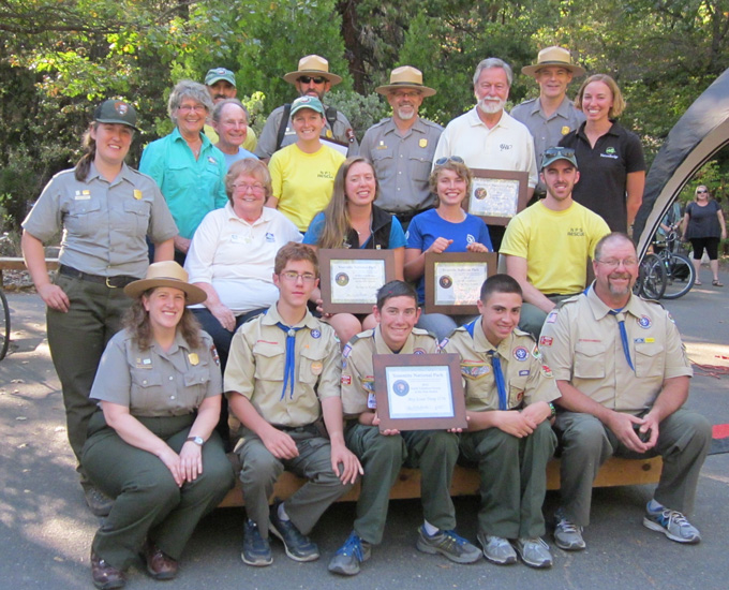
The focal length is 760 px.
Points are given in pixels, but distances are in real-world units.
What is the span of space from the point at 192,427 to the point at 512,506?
1742 mm

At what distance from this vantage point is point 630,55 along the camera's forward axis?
2277 cm

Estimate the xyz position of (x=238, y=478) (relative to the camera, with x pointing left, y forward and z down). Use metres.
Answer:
(0.67, 4.09, 0.98)

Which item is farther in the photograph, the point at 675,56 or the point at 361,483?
the point at 675,56

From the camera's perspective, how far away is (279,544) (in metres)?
4.14

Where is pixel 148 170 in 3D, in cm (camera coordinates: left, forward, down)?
(151, 534, -87)

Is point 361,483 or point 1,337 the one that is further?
point 1,337

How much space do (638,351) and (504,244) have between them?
50.4 inches

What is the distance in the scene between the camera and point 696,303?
13.8 m

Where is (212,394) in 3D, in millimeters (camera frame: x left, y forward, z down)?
(818, 4125, 535)

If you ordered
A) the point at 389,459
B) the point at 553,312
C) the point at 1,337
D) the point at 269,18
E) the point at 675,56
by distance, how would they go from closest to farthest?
the point at 389,459, the point at 553,312, the point at 1,337, the point at 269,18, the point at 675,56

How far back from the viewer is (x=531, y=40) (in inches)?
770

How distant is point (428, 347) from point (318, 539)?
1.23 metres

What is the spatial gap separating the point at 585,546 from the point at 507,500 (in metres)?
0.55

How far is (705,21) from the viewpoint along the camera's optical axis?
2331 centimetres

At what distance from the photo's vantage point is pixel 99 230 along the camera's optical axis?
452cm

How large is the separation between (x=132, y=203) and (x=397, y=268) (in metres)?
1.80

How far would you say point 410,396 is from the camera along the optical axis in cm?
400

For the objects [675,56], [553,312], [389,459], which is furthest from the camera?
[675,56]

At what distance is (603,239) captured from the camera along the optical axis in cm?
454

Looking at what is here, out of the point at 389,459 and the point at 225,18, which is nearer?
the point at 389,459

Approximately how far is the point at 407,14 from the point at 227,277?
13136mm

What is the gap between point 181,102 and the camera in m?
5.37
